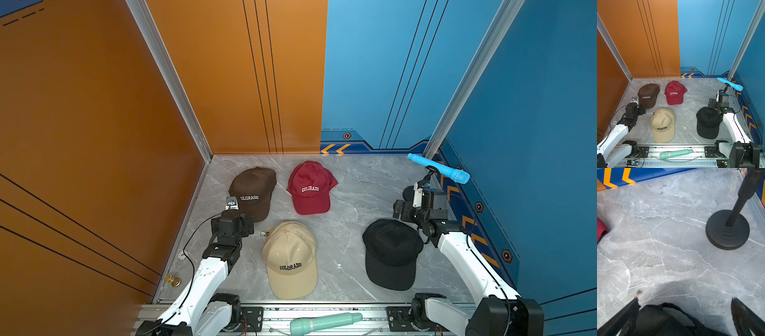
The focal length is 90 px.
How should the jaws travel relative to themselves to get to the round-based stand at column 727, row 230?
11.0 cm to the right, 2.0 cm up and 18.1 cm forward.
